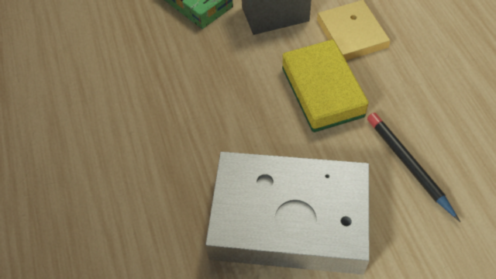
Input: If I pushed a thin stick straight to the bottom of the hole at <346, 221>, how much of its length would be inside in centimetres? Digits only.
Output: 1.7
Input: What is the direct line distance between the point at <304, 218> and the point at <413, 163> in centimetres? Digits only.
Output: 12.6
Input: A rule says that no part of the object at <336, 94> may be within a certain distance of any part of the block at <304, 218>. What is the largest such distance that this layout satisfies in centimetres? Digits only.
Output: 5.0
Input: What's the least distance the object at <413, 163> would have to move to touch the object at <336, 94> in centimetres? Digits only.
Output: 0.4
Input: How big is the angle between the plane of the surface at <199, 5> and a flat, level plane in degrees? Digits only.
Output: 0
